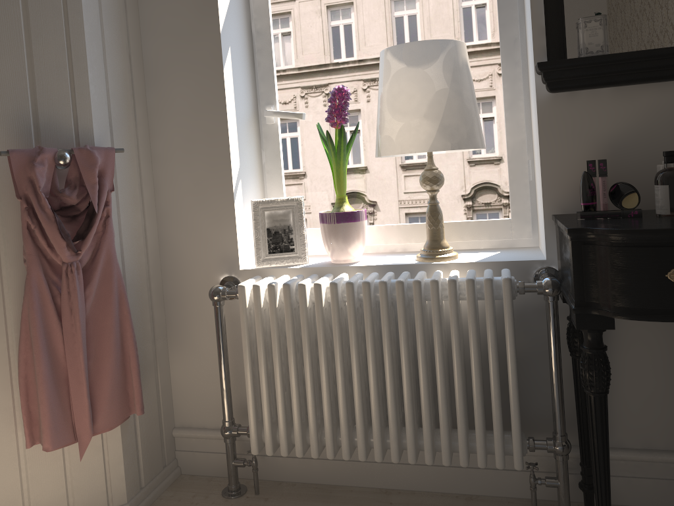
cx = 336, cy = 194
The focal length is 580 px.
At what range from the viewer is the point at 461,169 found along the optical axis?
195 cm

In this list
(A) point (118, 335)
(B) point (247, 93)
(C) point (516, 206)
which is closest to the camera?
(A) point (118, 335)

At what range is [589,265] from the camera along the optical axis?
1.29 metres

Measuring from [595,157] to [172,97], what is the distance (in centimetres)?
132

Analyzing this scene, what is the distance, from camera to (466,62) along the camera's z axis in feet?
5.64

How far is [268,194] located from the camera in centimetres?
212

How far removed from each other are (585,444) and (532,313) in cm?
37

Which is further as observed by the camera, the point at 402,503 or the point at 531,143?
the point at 531,143

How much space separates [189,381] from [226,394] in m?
0.22

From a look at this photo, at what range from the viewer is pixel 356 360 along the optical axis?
1644 mm

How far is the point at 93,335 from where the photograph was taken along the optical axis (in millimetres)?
1665

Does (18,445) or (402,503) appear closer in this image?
(18,445)

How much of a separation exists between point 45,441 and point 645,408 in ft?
5.33

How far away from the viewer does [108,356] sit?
1.67 metres

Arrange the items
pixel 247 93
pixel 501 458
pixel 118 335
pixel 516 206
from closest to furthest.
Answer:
1. pixel 501 458
2. pixel 118 335
3. pixel 516 206
4. pixel 247 93

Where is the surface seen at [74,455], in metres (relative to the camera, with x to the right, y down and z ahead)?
(-0.75, 0.74, 1.66)

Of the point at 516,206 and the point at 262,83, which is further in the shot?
the point at 262,83

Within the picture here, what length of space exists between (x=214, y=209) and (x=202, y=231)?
3.4 inches

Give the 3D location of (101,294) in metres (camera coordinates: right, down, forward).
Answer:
(-0.68, 0.29, 1.68)

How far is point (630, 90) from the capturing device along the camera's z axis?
1.57 m

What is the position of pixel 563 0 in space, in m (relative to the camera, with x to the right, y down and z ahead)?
(0.62, -0.53, 1.59)

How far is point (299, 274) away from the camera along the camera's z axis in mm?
1849

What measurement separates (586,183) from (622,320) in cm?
42
